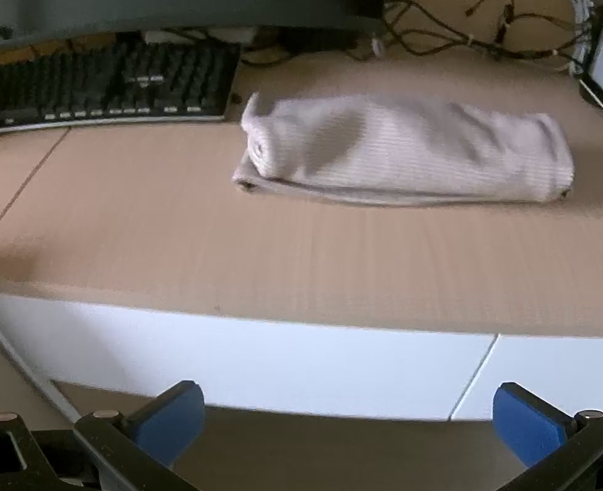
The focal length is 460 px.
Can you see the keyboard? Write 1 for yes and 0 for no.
1
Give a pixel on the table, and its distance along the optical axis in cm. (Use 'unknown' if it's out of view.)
(x=346, y=267), 33.3 centimeters
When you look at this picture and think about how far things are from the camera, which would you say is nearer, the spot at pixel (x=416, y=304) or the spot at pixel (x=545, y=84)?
spot at pixel (x=416, y=304)
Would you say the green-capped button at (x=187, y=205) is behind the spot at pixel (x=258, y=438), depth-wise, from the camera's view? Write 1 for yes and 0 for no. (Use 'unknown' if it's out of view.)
unknown
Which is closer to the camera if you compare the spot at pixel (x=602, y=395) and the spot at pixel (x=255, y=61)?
spot at pixel (x=602, y=395)
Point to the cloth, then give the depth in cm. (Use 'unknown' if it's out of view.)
(x=406, y=153), 36.6 centimeters
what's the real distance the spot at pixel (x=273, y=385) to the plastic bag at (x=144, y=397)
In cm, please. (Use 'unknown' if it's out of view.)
unknown
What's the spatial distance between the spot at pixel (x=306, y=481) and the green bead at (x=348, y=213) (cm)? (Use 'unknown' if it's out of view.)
unknown
